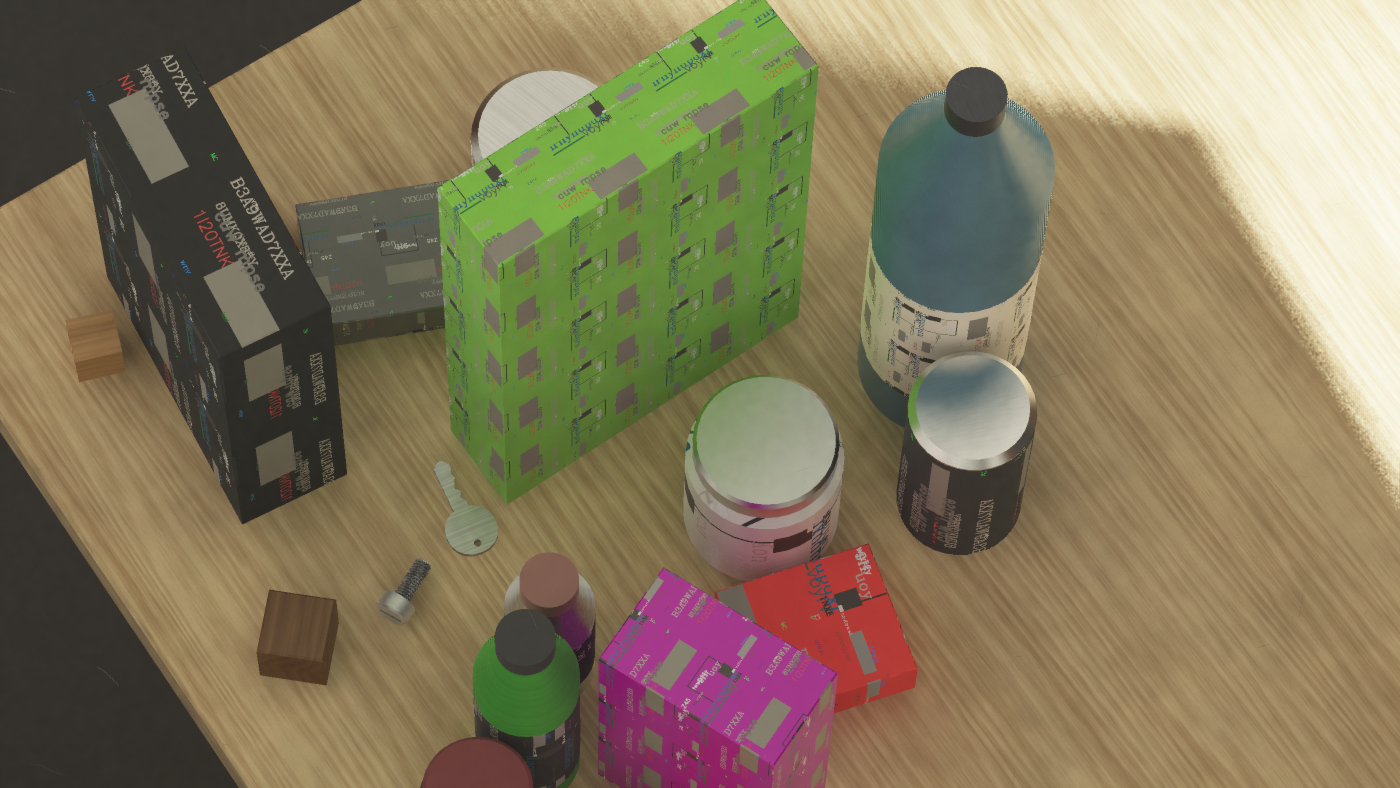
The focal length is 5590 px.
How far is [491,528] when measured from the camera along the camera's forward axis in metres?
2.93

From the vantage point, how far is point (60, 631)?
361.2cm

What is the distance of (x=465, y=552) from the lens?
2927 mm

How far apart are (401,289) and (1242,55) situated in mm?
484

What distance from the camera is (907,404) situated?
2.94 meters

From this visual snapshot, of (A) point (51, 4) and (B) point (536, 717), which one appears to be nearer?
(B) point (536, 717)

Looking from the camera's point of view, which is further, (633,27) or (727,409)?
(633,27)

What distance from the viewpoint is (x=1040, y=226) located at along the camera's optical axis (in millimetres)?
2779

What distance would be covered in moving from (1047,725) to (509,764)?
300 mm

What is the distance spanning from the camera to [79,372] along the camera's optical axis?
2.96m

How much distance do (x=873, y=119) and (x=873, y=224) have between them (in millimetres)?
230

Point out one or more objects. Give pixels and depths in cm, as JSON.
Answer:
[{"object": "can", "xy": [965, 453], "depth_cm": 282.6}, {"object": "block", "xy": [95, 345], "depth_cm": 294.8}]

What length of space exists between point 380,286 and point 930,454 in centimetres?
32.7

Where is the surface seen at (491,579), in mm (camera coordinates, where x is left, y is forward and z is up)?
(109, 2925, -97)

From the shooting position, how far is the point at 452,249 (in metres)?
2.73

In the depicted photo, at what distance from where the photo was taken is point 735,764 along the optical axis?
2.74 metres

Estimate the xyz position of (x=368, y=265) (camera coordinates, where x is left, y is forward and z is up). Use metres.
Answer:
(0.176, 2.967, 0.068)

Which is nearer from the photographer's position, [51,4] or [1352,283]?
[1352,283]
